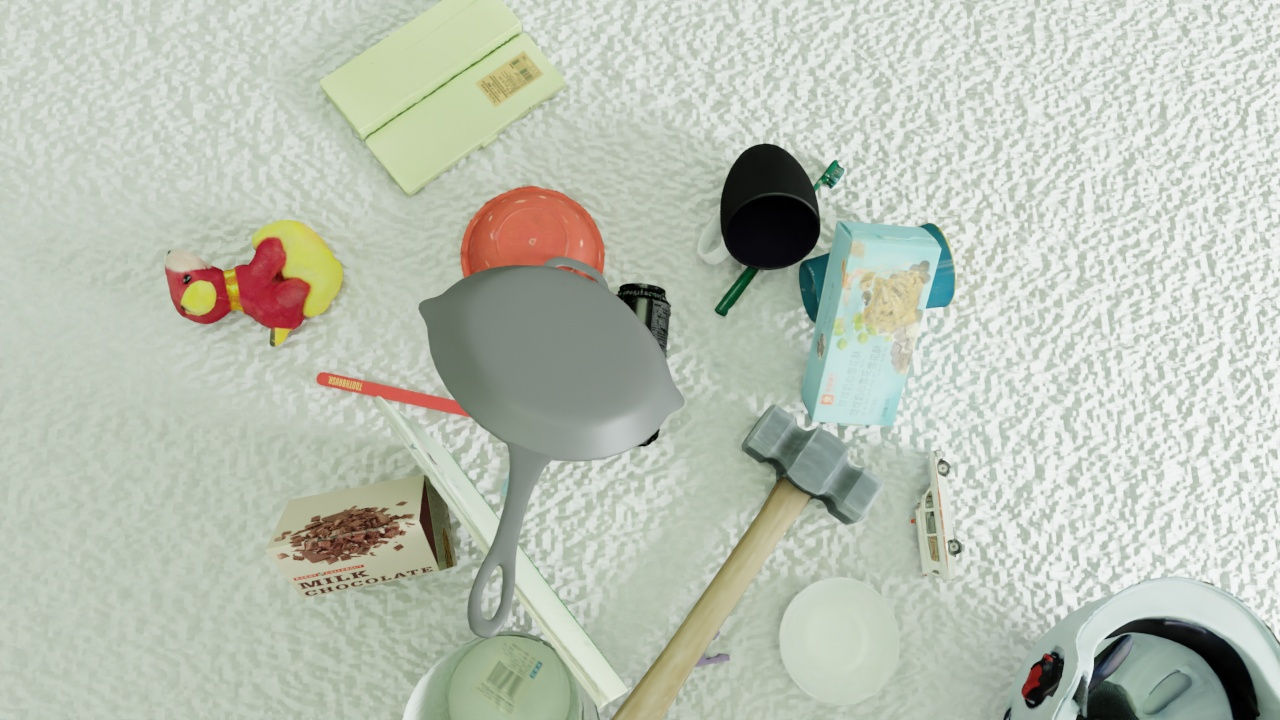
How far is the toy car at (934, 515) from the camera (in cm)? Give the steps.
Endpoints: (931, 452), (949, 580)
Actual size: about 11.3 cm
Size in pixels = sqrt((949 - 931)^2 + (580 - 452)^2) = 129 px
Focal length: about 920 px
Depth = focal length * actual size / size in pixels = 920 * 11.3 / 129 = 80.6 cm
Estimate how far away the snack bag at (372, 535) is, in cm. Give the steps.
Endpoints: (267, 553), (450, 518)
Actual size: about 13.8 cm
Size in pixels = sqrt((450 - 267)^2 + (553 - 518)^2) = 186 px
Depth = focal length * actual size / size in pixels = 920 * 13.8 / 186 = 68.3 cm
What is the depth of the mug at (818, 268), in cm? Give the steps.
Endpoints: (798, 280), (953, 263)
Actual size: about 14.0 cm
Size in pixels = sqrt((953 - 798)^2 + (280 - 263)^2) = 156 px
Depth = focal length * actual size / size in pixels = 920 * 14.0 / 156 = 82.6 cm
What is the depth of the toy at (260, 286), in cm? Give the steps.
Endpoints: (167, 282), (342, 282)
Actual size: about 14.9 cm
Size in pixels = 342 - 167 = 175 px
Depth = focal length * actual size / size in pixels = 920 * 14.9 / 175 = 78.3 cm
